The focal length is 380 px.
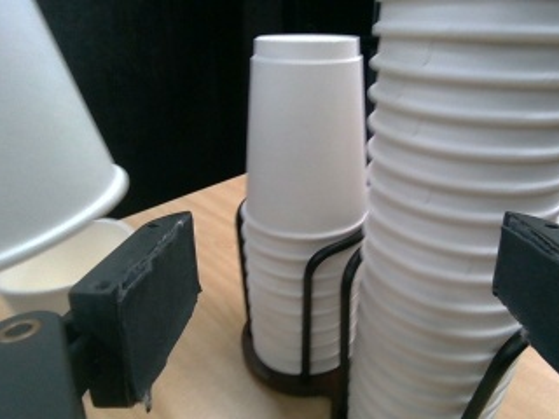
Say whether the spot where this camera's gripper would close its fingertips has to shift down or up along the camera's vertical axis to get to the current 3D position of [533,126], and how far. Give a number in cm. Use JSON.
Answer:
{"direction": "up", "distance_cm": 3.4}

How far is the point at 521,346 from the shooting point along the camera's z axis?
15.1cm

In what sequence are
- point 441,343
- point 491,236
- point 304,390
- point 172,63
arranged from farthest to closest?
point 172,63 > point 304,390 > point 441,343 > point 491,236

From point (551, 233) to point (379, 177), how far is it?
88 millimetres

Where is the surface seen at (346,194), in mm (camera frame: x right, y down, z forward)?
(41, -9, 225)

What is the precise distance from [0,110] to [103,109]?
3.922 ft

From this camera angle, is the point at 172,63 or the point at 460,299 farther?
the point at 172,63

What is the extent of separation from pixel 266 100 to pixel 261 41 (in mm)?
30

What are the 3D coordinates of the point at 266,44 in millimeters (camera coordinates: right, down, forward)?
(-6, -86, 199)

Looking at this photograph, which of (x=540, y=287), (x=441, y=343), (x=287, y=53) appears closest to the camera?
(x=540, y=287)

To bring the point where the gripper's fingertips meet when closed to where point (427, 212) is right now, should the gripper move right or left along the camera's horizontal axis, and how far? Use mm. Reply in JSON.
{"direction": "right", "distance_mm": 38}

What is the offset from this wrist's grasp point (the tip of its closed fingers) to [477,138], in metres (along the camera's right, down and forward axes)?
(0.050, -0.031, 0.014)

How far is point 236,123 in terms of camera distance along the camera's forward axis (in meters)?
1.471

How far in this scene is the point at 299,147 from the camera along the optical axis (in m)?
0.211

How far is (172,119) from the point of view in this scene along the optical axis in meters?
1.316

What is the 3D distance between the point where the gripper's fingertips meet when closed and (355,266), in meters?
0.104

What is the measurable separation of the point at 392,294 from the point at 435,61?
10.0cm

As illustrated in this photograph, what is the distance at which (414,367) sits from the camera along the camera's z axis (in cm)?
17.4

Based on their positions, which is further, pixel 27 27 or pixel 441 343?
pixel 441 343

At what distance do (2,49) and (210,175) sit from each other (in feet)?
4.670

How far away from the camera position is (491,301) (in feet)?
0.484

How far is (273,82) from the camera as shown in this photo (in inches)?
7.96

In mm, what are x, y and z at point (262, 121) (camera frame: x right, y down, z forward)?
(-9, -50, 216)

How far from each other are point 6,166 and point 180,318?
0.054m

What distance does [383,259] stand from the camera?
0.171 m

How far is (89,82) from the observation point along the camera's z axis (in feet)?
3.667

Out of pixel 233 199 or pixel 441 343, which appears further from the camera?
pixel 233 199
